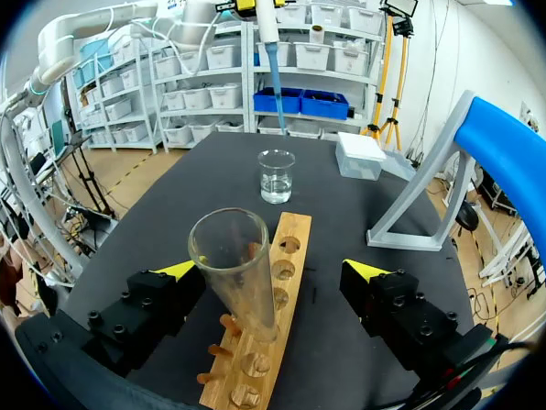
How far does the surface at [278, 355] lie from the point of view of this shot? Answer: 11.3 centimeters.
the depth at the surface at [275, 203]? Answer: 36.2 centimeters.
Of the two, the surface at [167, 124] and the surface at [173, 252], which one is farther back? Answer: The surface at [167, 124].
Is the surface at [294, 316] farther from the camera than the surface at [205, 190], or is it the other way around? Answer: The surface at [205, 190].
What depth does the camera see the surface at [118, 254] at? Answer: 25.6 centimeters.
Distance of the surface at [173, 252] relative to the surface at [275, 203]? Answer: 20.2 centimeters.
